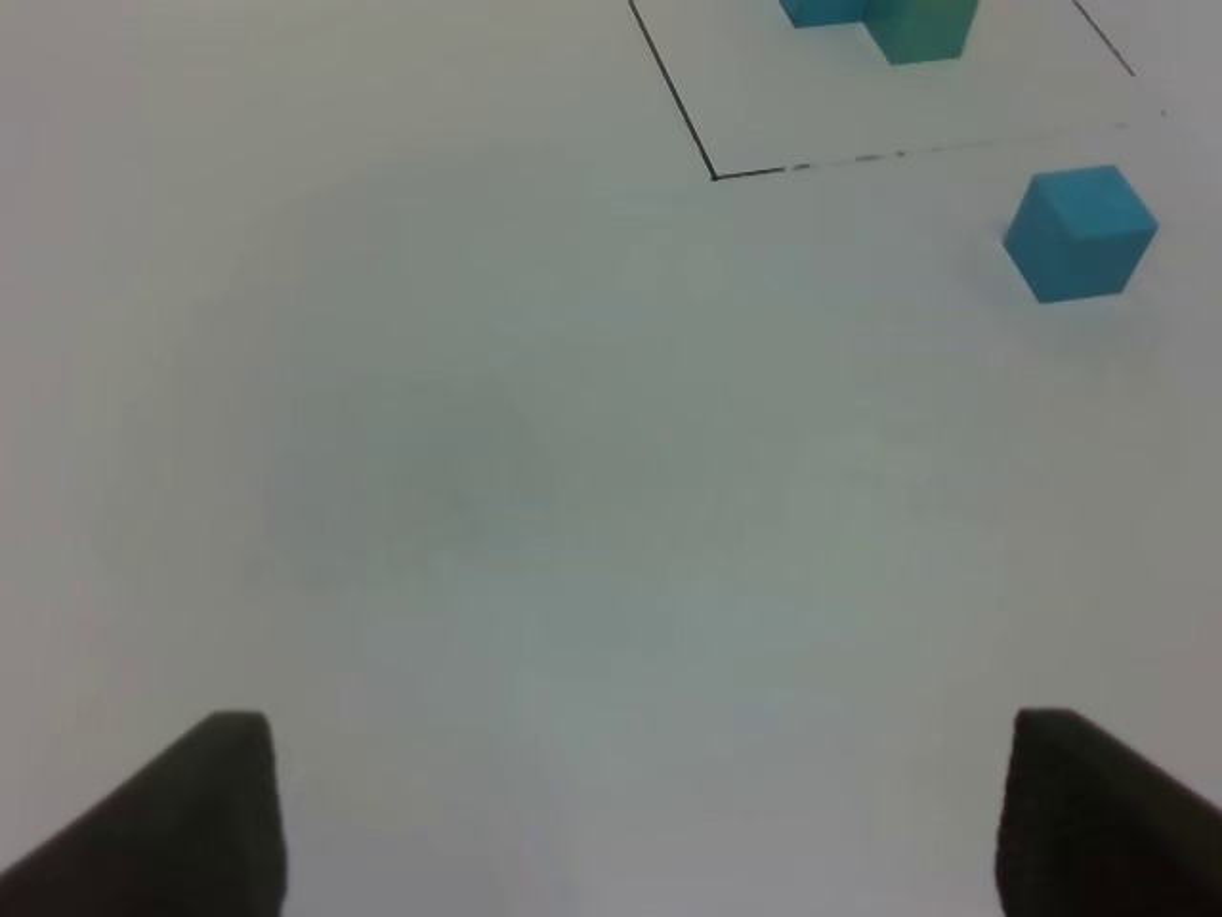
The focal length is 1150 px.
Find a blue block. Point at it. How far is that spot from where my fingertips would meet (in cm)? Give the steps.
Where the fingertips would meet: at (653, 748), depth ≈ 12.4 cm
Blue block: at (1079, 237), depth ≈ 46.2 cm
Forward = object depth - fingertip depth = 46.2 - 12.4 = 33.8 cm
Right of the fingertips ≈ 17.8 cm
Down from the fingertips ≈ -12.0 cm
Total distance = √(forward² + right² + down²) = √(33.8² + 17.8² + (-12.0)²) = 40.0 cm
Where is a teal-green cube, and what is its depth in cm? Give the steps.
Location: (913, 29)
Edge pixels: (869, 32), (969, 32)
Apparent size = 969 - 869 = 100 px
Actual size ≈ 4.9 cm
Distance from the camera = focal length × actual size / apparent size = 1150 × 4.9 / 100 = 56.4 cm
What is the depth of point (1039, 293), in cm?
49.0
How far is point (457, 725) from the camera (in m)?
0.356
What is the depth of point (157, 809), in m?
0.102
